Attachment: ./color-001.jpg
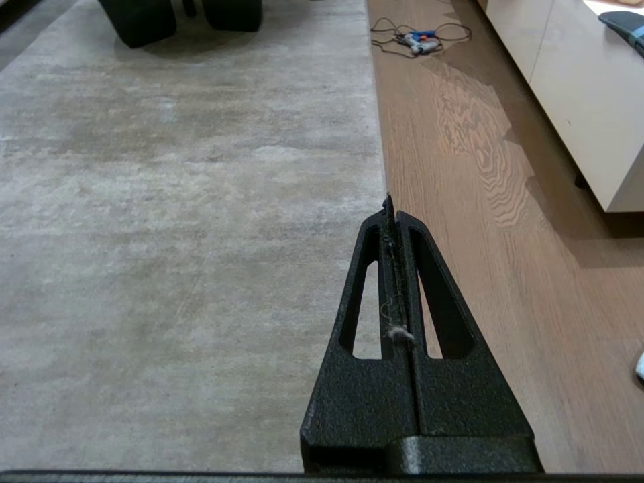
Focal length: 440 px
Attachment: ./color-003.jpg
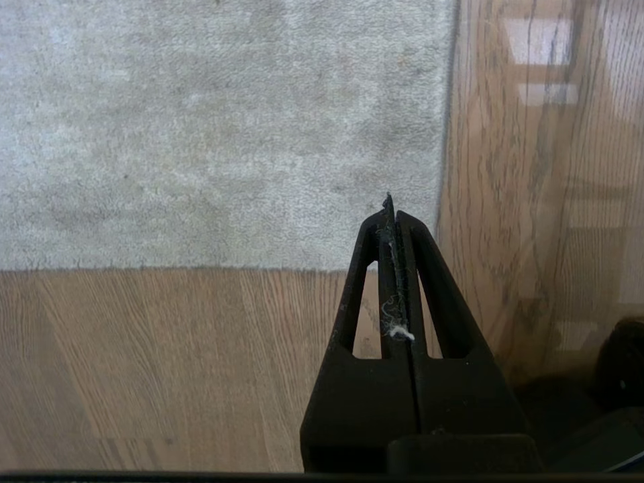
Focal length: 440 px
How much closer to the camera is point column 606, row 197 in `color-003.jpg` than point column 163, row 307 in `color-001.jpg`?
0.500 metres
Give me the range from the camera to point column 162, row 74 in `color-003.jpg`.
approx. 0.435 metres
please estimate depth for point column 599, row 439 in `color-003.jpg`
approx. 0.340 metres
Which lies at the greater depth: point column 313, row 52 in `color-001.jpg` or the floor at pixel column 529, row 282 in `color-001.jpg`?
point column 313, row 52 in `color-001.jpg`
